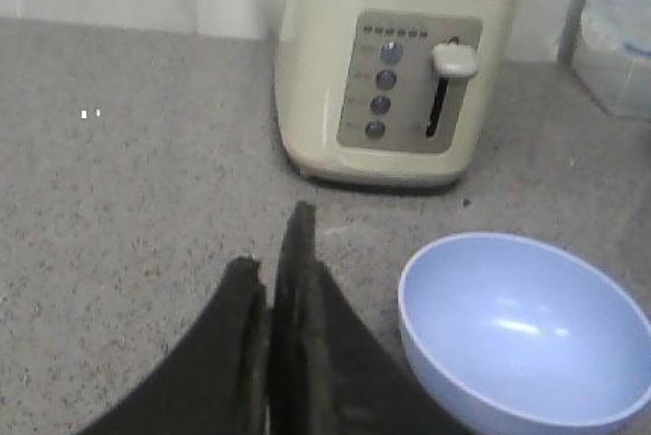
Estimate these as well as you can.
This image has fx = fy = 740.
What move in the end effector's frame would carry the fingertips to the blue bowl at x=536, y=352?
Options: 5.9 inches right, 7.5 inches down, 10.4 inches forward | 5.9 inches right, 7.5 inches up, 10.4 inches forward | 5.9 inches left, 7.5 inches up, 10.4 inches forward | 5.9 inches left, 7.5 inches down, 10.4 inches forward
5.9 inches right, 7.5 inches down, 10.4 inches forward

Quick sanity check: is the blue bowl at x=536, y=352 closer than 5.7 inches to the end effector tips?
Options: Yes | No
No

